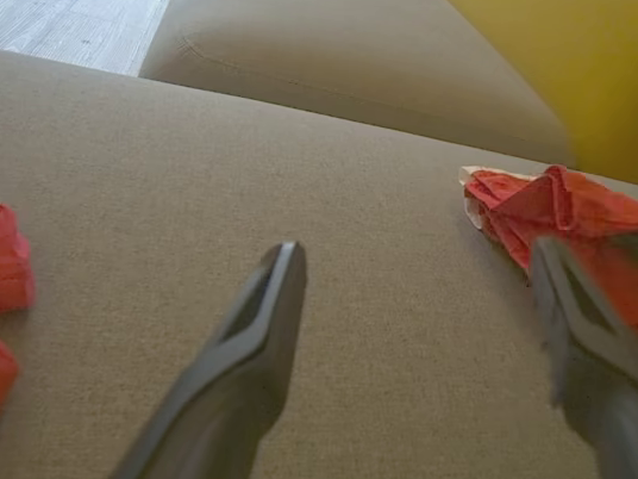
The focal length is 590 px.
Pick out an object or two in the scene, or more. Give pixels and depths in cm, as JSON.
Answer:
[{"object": "beige sofa seat", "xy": [320, 4], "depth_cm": 85.0}]

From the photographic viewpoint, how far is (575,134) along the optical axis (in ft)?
2.62

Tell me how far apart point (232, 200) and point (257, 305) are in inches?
10.30

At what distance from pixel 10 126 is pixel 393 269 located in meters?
0.23

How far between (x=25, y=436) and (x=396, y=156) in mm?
307

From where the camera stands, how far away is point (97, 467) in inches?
8.57

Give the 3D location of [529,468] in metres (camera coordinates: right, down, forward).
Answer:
(0.090, 0.099, 0.254)

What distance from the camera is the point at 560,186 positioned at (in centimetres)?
31.7

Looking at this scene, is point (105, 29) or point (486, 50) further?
point (105, 29)

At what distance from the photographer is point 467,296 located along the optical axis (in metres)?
0.33

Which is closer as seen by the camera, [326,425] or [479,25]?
[326,425]

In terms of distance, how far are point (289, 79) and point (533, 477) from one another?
0.53 metres

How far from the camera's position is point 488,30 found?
111.1 cm

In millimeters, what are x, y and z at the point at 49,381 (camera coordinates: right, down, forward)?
(-97, 51, 236)

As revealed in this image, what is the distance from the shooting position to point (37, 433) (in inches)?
8.71

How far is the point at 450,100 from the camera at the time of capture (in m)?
0.73

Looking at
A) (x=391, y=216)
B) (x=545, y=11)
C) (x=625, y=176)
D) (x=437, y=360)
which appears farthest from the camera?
(x=545, y=11)

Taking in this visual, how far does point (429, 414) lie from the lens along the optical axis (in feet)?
0.86
